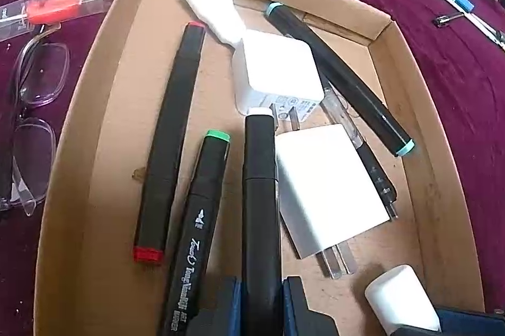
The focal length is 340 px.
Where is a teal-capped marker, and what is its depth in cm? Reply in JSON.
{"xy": [342, 77], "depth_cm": 21.3}
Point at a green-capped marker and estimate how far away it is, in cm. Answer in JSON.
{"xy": [195, 223], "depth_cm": 13.4}
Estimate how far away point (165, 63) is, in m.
0.180
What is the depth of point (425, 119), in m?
0.208
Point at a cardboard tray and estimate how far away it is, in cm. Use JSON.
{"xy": [435, 191], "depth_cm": 19.6}
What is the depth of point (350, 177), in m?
0.157
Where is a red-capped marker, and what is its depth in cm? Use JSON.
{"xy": [168, 147], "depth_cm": 14.5}
